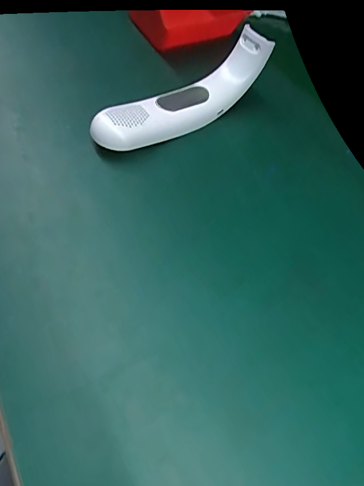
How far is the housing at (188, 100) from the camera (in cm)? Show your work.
Endpoints: (98, 145), (274, 41)
Physical span ≈ 19.9 cm
Span in the image = √((274 − 98)² + (145 − 41)²) = 204 px
Focal length ≈ 380 px
Depth = focal length × physical span ÷ span in the image = 380 × 19.9 ÷ 204 = 37.1 cm
